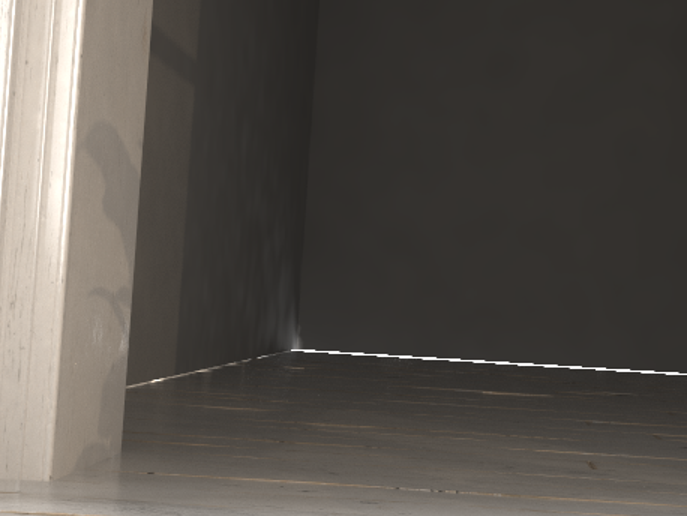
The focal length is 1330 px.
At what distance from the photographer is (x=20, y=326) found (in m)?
2.21

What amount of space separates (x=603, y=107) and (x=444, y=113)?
99cm

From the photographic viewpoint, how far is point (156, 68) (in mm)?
4466

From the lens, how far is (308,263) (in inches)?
325

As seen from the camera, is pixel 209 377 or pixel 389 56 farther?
pixel 389 56

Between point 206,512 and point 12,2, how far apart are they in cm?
89

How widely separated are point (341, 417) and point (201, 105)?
6.27ft

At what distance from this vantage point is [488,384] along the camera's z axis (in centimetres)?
562

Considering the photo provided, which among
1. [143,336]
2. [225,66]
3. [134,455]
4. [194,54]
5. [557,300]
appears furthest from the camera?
[557,300]

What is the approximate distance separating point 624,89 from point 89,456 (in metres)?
6.25

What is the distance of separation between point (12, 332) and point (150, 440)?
0.72m

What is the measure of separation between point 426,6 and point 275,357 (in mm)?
2594

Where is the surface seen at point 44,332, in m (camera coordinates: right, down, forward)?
(-0.48, 0.12, 2.21)

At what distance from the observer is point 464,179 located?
818 centimetres

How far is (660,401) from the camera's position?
16.9ft

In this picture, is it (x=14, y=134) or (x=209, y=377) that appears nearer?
(x=14, y=134)

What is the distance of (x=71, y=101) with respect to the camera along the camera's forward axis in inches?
87.6

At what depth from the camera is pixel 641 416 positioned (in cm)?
430

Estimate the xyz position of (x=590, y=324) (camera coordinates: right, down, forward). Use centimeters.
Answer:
(152, 41, 806)

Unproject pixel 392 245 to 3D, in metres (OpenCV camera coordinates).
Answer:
(0.30, -0.08, 8.20)

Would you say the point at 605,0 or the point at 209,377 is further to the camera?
the point at 605,0

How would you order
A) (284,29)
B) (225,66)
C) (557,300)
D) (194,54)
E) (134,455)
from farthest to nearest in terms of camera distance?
(557,300), (284,29), (225,66), (194,54), (134,455)

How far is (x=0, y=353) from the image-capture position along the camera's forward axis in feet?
7.24
